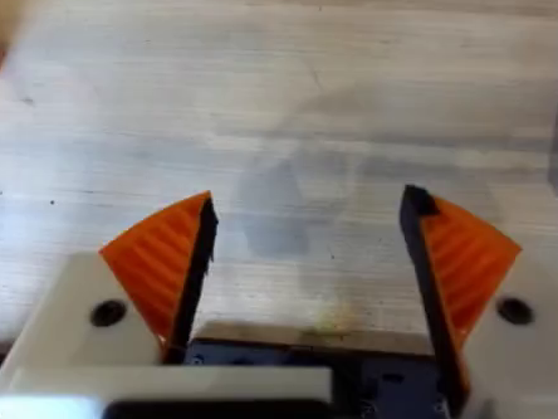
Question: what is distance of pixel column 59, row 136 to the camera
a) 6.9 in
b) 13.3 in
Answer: b

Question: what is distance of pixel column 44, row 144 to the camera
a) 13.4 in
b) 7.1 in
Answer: a

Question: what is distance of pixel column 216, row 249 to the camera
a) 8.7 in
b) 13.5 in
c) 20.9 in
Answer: b

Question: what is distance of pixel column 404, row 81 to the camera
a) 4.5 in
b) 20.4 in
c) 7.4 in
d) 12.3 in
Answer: d

